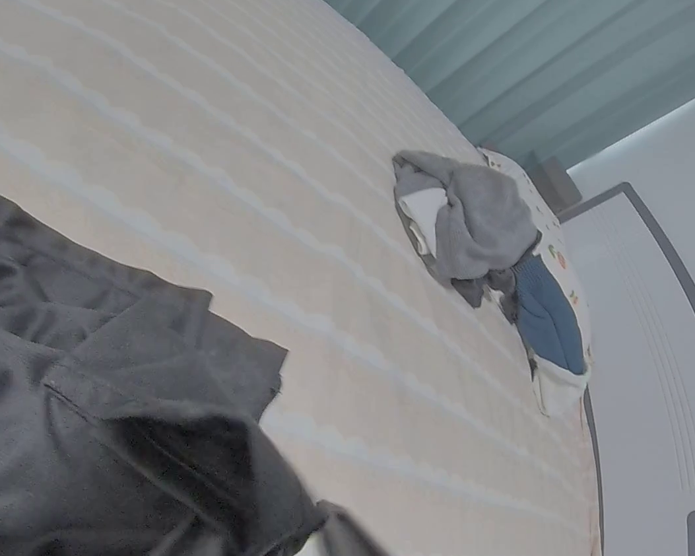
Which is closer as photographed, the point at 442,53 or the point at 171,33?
the point at 171,33

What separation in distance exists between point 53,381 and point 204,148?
0.703ft

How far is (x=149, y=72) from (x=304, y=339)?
26.5cm

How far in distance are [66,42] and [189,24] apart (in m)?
0.17

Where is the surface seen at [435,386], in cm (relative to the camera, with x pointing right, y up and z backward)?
(9.1, -10.5, -33.4)

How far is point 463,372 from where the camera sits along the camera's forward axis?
38.9cm

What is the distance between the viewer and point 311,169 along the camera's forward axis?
0.34 m

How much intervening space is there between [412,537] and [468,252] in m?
0.31

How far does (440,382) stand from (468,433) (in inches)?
2.77

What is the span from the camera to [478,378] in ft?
1.36

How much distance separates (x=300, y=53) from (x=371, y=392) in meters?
0.52

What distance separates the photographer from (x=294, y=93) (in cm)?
41.1

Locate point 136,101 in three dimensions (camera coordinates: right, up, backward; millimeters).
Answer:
(-154, 145, -222)

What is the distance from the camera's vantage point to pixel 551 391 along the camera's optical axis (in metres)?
0.57

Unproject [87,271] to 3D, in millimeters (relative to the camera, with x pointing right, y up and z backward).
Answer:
(-124, 7, -136)

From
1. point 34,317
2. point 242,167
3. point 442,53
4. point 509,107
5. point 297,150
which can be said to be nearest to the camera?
point 34,317

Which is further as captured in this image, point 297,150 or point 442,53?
point 442,53

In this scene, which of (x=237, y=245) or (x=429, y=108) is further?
(x=429, y=108)

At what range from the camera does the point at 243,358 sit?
177mm

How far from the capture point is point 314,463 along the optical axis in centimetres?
19.5

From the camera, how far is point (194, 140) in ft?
0.81

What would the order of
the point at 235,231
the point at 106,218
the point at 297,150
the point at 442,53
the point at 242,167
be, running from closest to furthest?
the point at 106,218
the point at 235,231
the point at 242,167
the point at 297,150
the point at 442,53

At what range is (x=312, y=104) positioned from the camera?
42.9 cm
